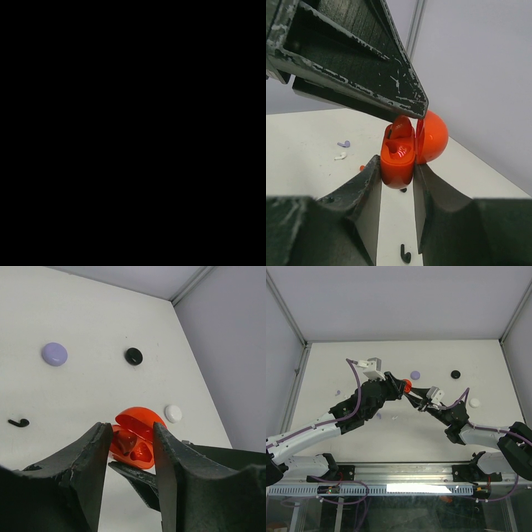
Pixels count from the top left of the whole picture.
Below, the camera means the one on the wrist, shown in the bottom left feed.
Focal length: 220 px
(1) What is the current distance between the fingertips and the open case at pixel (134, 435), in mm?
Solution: Around 11 millimeters, I'd say.
